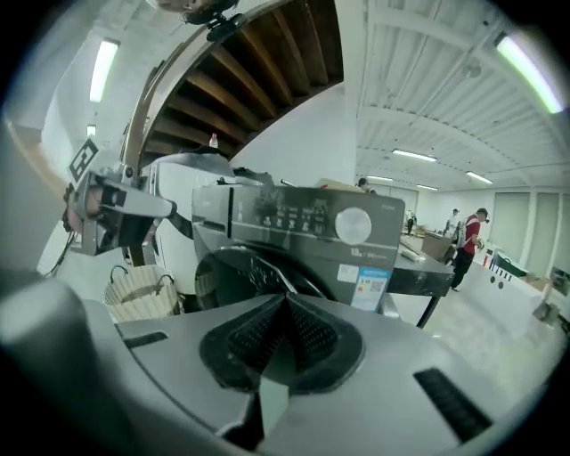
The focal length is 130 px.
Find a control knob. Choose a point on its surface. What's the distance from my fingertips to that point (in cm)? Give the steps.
Where the fingertips would meet: pixel (278, 290), depth ≈ 10.7 cm
Control knob: pixel (354, 225), depth ≈ 22.7 cm
Forward = object depth - fingertip depth = 22.7 - 10.7 = 12.0 cm
Right of the fingertips ≈ 12.6 cm
Down from the fingertips ≈ -5.6 cm
Total distance = √(forward² + right² + down²) = √(12.0² + 12.6² + (-5.6)²) = 18.3 cm
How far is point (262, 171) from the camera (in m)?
1.767
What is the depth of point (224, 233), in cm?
34.8
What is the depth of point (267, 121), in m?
1.551
